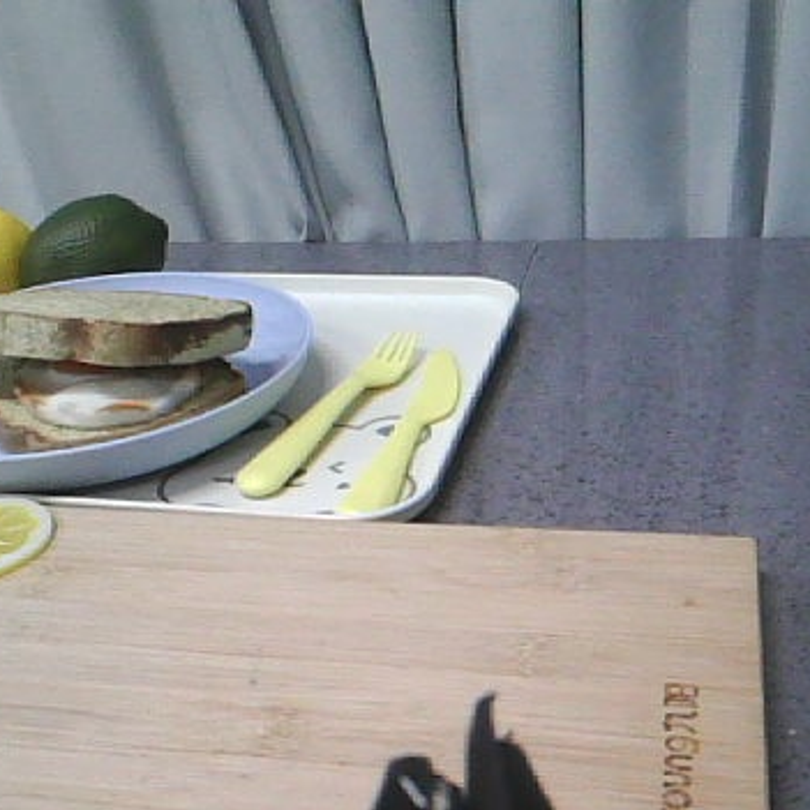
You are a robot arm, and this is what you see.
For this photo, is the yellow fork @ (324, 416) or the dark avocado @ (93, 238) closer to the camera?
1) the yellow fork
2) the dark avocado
1
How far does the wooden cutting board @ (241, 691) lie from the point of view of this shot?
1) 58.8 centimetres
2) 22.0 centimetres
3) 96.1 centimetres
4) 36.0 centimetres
4
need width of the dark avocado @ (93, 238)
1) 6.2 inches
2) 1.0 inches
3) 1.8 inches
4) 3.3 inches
3
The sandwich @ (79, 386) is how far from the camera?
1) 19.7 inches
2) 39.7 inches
1
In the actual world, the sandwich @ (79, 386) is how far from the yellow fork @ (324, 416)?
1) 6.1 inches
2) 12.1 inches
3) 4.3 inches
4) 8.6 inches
3
